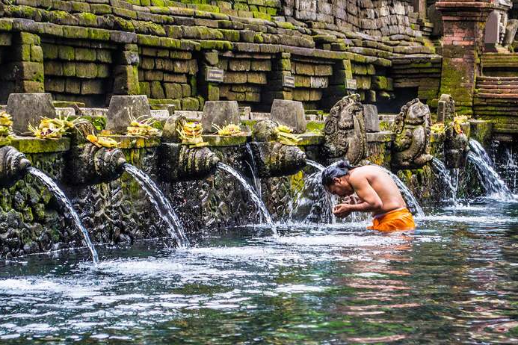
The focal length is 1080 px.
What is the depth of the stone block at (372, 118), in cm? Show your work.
Endpoints: (369, 104), (373, 132)
Physical size ≈ 37.4 cm
Size in pixels = √((373 − 369)² + (132 − 104)²) = 28 px
Depth = focal length × physical size / size in pixels = 1080 × 37.4 / 28 = 1442.6 cm
